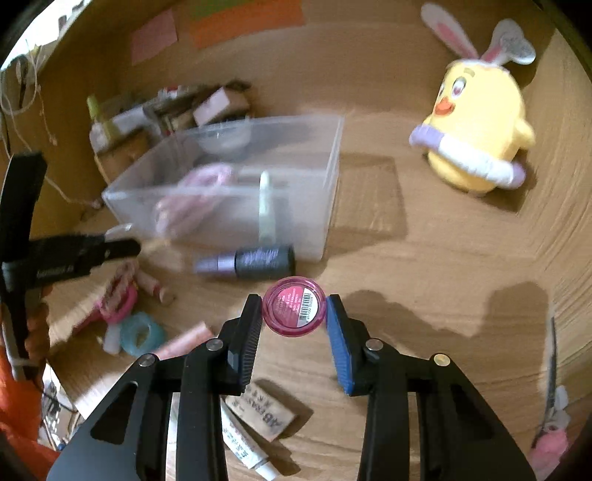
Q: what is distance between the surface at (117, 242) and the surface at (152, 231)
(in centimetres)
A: It comes to 7.1 centimetres.
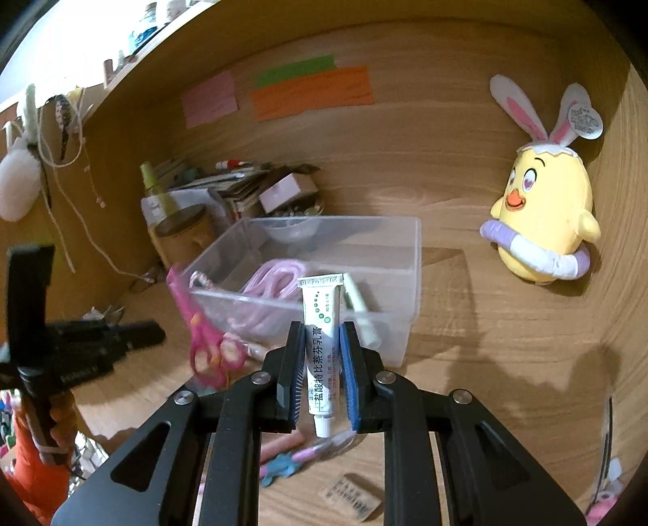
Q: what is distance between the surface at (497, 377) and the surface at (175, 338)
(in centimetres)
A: It comes to 37.7 centimetres.
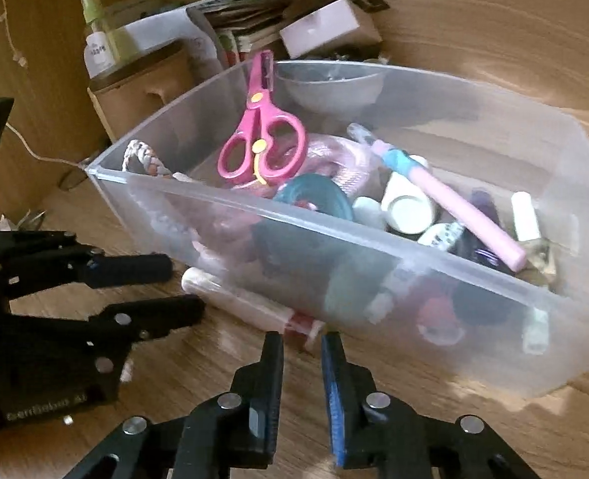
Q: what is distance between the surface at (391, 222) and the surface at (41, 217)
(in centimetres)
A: It comes to 38.3 centimetres.
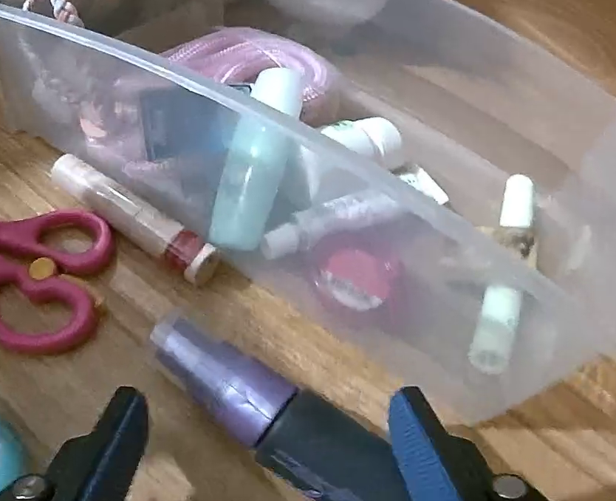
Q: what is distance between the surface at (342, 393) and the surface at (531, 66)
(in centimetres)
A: It comes to 17.7 centimetres.
